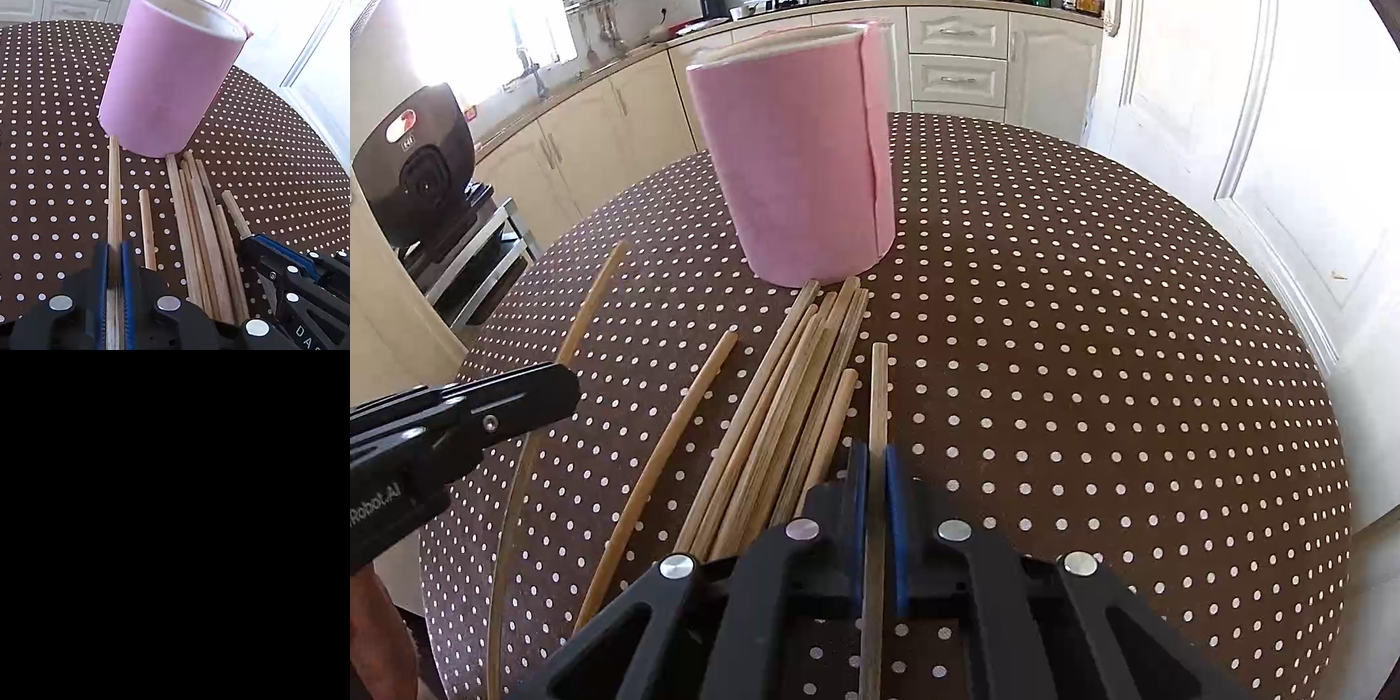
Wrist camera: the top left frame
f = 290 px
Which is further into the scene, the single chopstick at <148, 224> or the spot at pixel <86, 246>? single chopstick at <148, 224>
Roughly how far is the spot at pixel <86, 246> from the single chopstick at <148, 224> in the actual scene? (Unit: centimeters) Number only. 4.3
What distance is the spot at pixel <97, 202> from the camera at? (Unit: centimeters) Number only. 16.2
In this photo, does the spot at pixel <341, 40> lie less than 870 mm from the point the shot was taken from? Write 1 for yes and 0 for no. 1
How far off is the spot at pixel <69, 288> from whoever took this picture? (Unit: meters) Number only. 0.081
